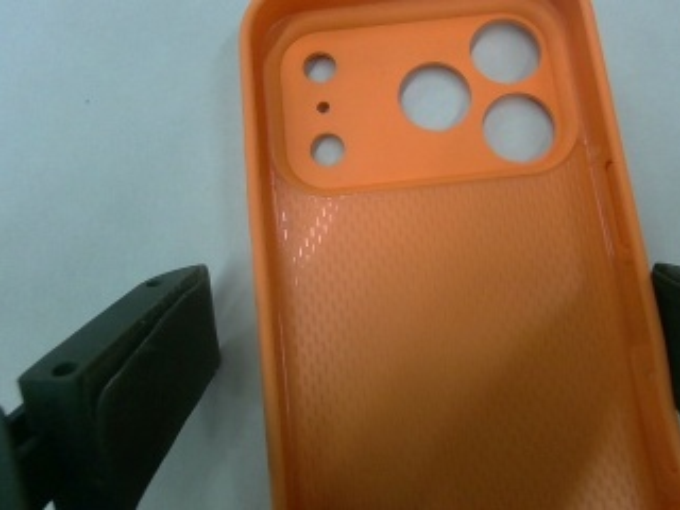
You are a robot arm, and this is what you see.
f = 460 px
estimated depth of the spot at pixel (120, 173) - 110 millimetres
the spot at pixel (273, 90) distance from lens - 106 millimetres
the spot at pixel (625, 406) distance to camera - 81 millimetres
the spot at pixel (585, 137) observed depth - 98 millimetres
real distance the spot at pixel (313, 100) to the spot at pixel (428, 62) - 28 millimetres
